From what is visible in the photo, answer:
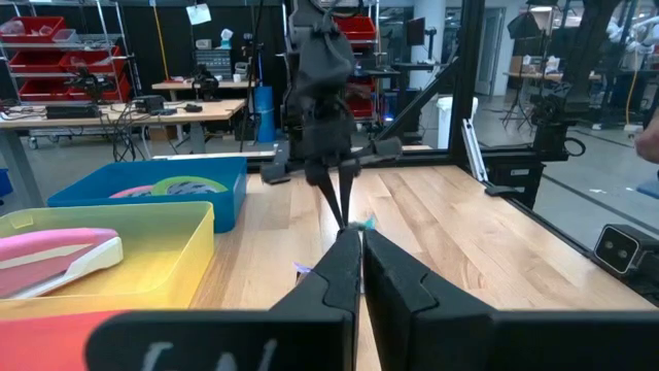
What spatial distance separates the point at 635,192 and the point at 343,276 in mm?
3574

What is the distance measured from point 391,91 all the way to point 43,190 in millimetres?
3225

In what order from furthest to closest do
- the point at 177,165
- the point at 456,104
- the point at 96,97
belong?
the point at 96,97 → the point at 456,104 → the point at 177,165

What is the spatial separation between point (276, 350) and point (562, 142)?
0.95 meters

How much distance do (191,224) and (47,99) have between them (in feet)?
14.22

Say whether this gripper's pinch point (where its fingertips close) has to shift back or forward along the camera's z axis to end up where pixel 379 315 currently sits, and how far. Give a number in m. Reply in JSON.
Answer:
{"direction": "back", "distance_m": 0.029}

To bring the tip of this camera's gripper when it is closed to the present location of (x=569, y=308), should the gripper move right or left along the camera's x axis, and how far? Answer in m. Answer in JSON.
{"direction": "right", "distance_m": 0.231}

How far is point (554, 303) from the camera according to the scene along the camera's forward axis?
34.2 cm

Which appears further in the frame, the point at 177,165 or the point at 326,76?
the point at 177,165

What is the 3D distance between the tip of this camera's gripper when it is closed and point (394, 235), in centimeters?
38.1

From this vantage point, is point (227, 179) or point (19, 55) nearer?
point (227, 179)

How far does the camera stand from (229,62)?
365.7 cm

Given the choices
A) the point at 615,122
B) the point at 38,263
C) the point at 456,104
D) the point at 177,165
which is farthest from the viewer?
the point at 615,122

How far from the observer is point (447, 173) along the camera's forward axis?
72.3cm

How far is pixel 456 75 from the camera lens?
0.71 metres

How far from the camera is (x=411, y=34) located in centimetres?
346.4

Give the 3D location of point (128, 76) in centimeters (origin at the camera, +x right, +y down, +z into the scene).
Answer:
(-232.2, -127.2, 375.9)

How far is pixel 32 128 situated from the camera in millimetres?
1782

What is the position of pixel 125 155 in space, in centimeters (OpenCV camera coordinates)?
(-128.7, -20.8, 205.5)

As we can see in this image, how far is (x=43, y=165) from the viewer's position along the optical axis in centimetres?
309.4

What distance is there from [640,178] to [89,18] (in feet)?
18.99

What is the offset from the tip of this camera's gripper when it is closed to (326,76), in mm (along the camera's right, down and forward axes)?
(-16, -139, 249)

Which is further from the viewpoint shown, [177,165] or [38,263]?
[177,165]

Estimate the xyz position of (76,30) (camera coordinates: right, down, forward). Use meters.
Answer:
(-2.837, -1.756, 3.660)

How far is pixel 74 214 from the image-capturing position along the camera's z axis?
42.2cm

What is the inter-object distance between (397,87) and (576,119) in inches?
114.37

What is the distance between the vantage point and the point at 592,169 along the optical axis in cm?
321.3
